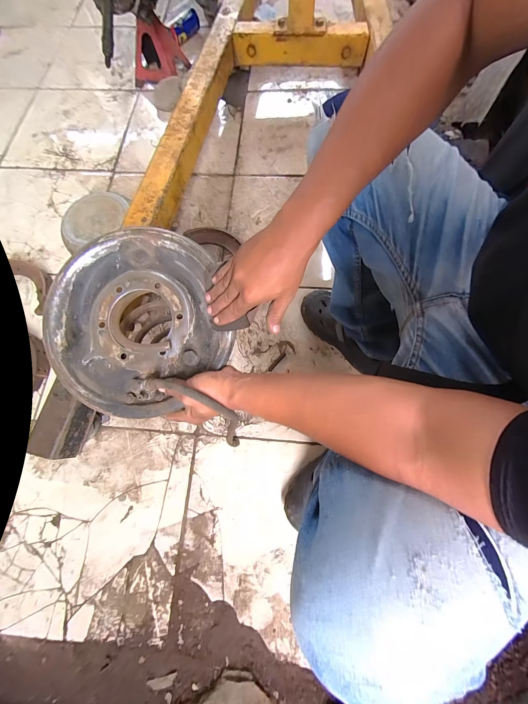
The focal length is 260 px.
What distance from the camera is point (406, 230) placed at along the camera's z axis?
1.130 feet

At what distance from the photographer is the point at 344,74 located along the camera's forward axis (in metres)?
0.954

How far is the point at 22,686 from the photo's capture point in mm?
479

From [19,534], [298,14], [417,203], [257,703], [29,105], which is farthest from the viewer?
[29,105]

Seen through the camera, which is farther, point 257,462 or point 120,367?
point 257,462

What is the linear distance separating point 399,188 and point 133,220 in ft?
1.775

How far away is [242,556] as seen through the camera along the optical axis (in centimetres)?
54.6

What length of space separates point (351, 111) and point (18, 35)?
164.9 centimetres

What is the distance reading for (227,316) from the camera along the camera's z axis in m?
0.356

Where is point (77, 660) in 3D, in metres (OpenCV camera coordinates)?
(-0.348, 0.576, 0.494)

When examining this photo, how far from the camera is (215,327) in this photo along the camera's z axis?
0.370m

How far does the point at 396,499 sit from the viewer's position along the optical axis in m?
0.205

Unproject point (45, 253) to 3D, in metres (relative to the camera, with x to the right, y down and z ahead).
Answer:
(-0.628, -0.283, 0.761)

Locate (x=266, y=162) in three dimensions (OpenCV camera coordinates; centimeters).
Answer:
(0.9, -62.0, 86.9)

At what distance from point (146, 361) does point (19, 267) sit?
2.168 feet

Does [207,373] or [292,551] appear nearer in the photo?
[207,373]

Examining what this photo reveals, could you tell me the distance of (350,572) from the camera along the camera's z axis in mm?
170

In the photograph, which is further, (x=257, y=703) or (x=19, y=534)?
(x=19, y=534)

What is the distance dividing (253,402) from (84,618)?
602mm

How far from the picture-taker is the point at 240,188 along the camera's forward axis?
0.844 meters

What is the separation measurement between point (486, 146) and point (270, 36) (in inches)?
27.92

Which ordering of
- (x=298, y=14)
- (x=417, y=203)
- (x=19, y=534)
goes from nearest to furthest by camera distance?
1. (x=417, y=203)
2. (x=19, y=534)
3. (x=298, y=14)

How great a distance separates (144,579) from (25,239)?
94.8 cm
